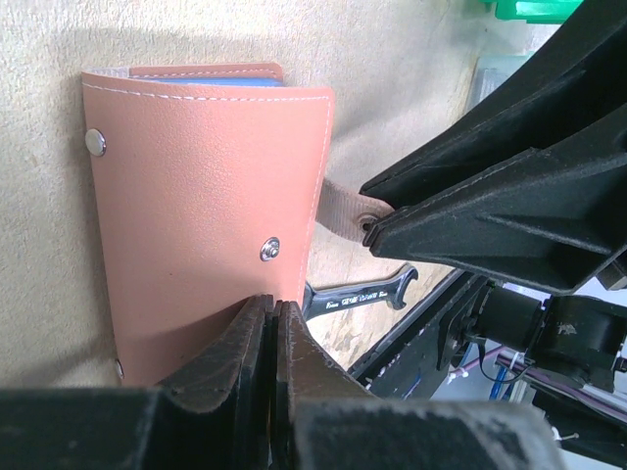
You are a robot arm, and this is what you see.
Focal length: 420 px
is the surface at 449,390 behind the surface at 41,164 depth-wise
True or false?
True

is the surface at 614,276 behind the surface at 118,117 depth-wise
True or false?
True

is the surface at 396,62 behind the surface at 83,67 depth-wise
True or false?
True

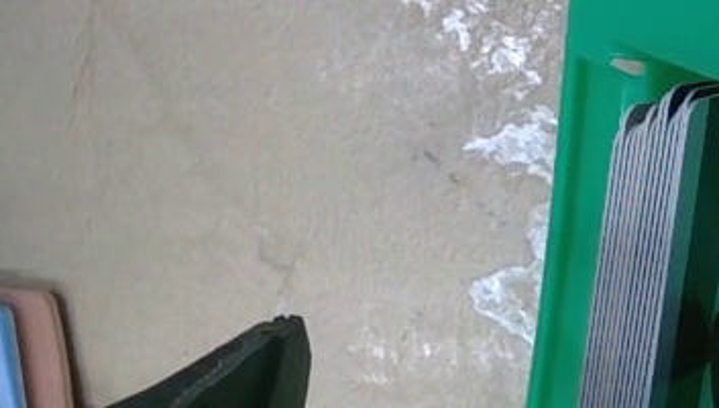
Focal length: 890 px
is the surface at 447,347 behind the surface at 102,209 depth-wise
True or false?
False

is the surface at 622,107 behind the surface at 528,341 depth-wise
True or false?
False

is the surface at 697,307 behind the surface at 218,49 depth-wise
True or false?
False

